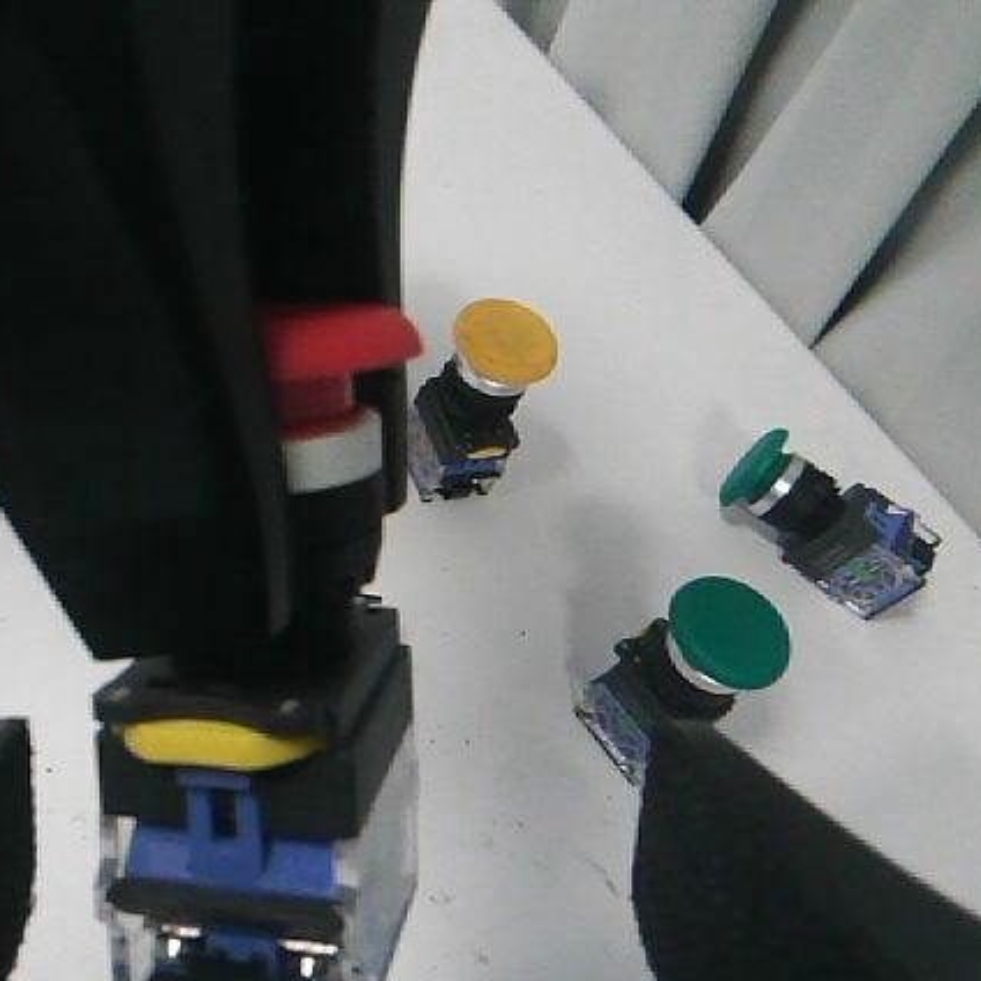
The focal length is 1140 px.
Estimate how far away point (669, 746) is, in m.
0.11
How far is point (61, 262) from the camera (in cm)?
8.3
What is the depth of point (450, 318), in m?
0.50
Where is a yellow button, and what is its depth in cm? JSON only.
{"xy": [507, 341], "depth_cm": 40.0}
